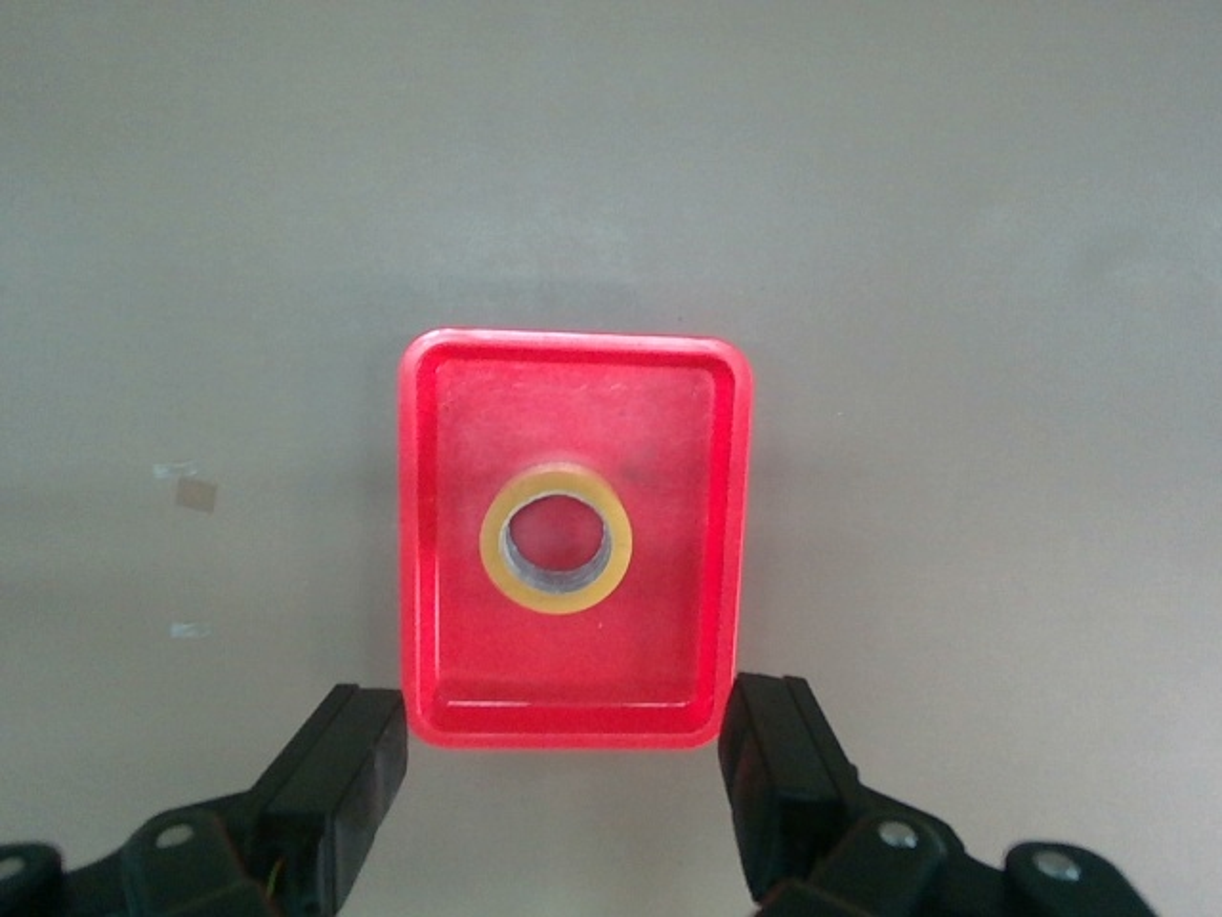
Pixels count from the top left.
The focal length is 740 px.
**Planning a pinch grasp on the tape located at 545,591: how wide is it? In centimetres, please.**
About 11.4 centimetres across.

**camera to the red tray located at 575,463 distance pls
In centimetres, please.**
Around 59.1 centimetres.

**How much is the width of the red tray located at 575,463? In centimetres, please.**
Probably around 26.3 centimetres.

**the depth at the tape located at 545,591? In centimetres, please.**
Roughly 56.4 centimetres from the viewpoint.

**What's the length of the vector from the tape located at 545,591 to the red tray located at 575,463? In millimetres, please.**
It comes to 103 millimetres.

